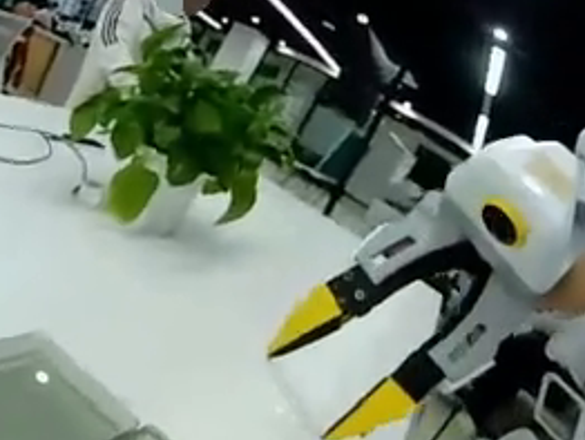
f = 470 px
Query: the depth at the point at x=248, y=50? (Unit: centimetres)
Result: 533.7 cm
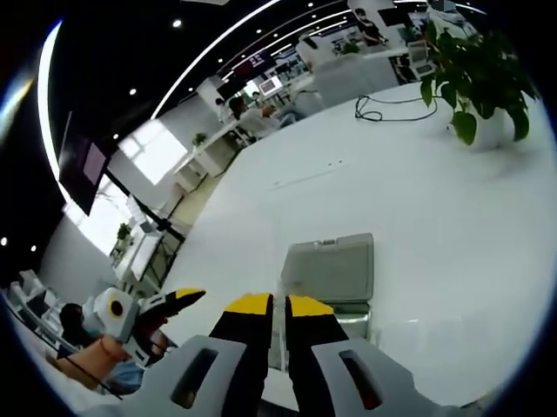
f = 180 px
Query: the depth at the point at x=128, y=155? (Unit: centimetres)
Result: 364.8 cm
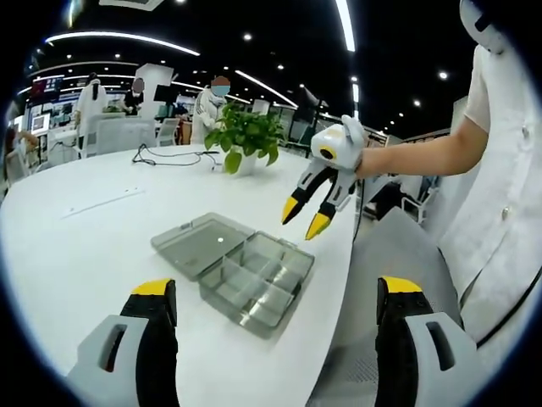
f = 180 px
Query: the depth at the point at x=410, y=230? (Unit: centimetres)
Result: 27.9 cm
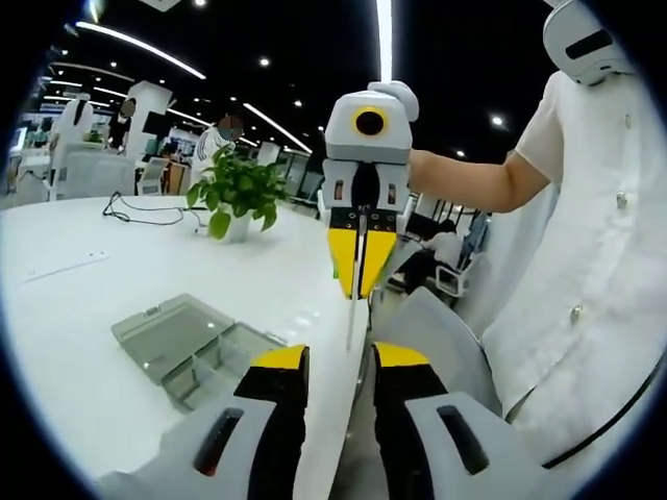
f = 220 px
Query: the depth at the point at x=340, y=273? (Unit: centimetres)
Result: 13.7 cm
